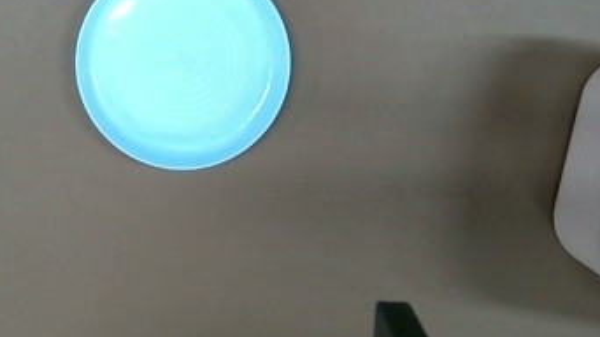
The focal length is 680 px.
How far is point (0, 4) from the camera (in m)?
0.594
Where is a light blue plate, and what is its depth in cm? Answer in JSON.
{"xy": [185, 62], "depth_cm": 60.3}
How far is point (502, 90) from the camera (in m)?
0.627
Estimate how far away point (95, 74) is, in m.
0.596
